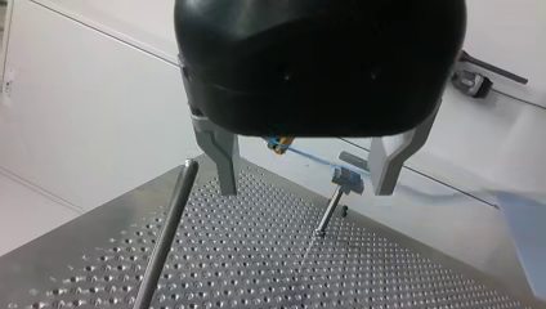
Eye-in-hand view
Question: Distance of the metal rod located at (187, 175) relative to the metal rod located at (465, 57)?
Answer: roughly 117.6 centimetres

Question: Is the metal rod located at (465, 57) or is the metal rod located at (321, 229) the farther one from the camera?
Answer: The metal rod located at (465, 57) sits farther back.

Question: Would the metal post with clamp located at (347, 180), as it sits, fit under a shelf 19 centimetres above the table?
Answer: yes

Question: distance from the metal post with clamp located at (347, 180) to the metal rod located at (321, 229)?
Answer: ~11.2 centimetres

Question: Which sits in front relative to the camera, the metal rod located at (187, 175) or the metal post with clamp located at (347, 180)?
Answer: That's the metal rod.

